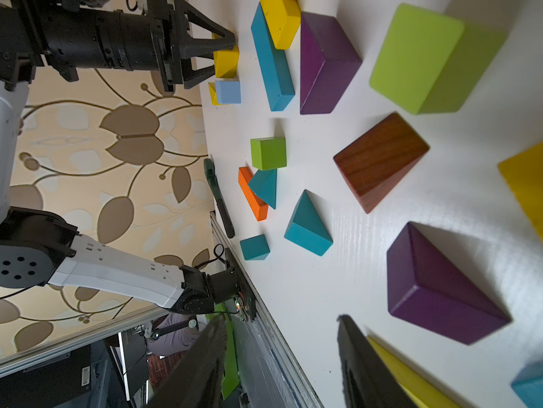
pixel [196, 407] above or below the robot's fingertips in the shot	below
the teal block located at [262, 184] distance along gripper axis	19.2 centimeters
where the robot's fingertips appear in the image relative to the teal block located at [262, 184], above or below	below
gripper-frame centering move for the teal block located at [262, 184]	left 2.0 centimeters, down 2.0 centimeters
